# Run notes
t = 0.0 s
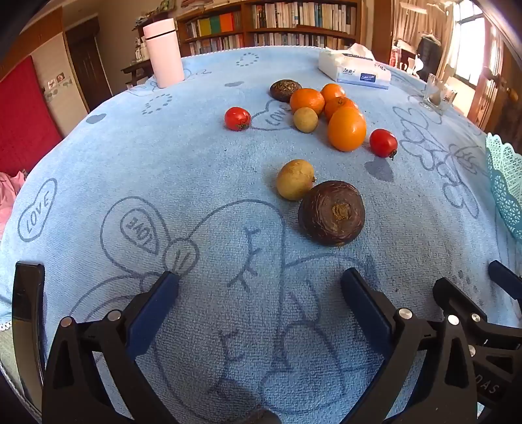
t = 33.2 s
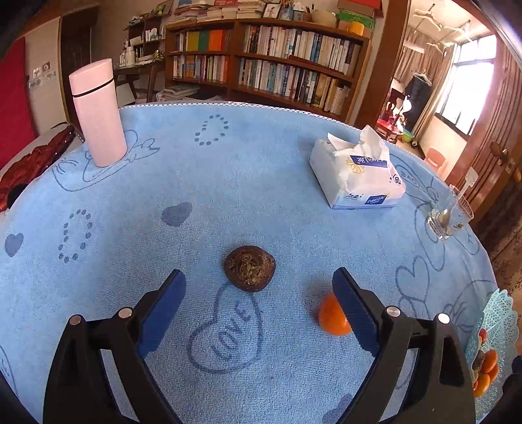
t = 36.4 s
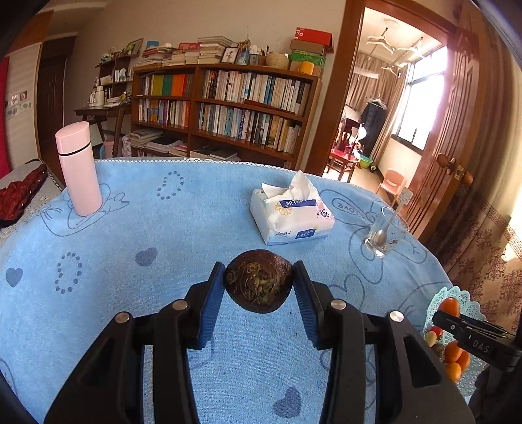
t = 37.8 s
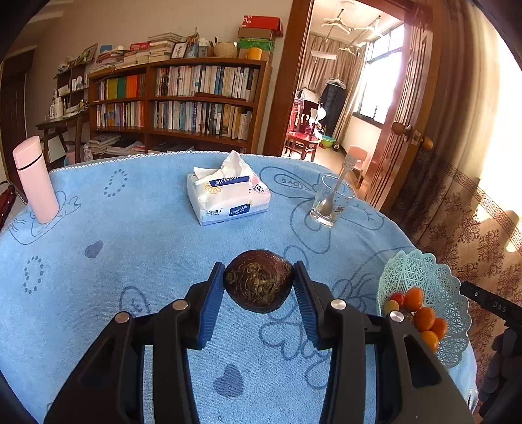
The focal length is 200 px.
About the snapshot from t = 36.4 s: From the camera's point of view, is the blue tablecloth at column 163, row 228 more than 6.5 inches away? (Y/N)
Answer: Y
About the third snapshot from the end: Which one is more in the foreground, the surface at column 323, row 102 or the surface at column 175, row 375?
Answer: The surface at column 175, row 375 sits closer.
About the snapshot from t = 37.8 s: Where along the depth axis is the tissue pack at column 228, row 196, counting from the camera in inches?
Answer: 12.0 inches from the camera.
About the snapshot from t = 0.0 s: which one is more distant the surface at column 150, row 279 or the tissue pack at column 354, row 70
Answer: That would be the tissue pack at column 354, row 70.
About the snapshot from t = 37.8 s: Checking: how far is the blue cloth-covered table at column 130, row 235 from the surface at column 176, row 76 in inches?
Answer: The distance is about 50.3 inches.
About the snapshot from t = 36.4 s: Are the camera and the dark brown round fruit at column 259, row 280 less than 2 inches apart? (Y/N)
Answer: N
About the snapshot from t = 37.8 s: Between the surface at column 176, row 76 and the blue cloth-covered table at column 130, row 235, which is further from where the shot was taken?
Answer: Farther: the surface at column 176, row 76
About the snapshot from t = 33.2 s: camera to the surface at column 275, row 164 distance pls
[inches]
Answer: I'd estimate 10.6 inches.
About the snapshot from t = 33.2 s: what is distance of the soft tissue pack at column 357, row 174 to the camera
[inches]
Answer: About 8.4 inches.
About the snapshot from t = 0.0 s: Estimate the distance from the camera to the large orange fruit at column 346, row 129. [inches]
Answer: 5.9 inches or so.
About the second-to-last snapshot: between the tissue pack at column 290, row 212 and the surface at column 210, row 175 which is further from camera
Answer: It would be the surface at column 210, row 175.
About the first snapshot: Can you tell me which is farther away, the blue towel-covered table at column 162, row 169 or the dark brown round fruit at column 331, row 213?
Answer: The more distant is the blue towel-covered table.
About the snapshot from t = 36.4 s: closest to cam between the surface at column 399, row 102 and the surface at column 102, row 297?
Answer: The surface at column 102, row 297 is nearer.
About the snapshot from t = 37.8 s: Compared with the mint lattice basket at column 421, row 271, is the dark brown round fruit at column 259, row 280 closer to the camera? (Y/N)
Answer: Y
